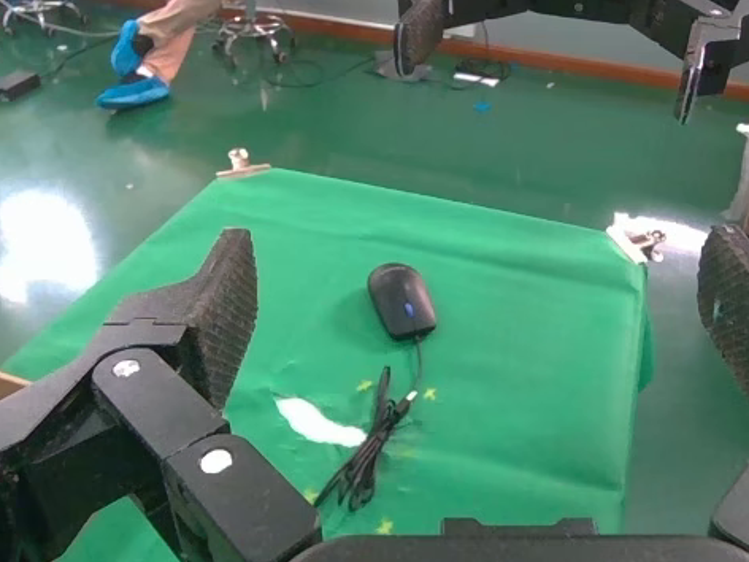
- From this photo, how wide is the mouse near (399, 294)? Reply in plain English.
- Something like 5.5 cm.
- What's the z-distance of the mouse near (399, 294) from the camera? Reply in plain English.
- Approximately 73.7 cm.
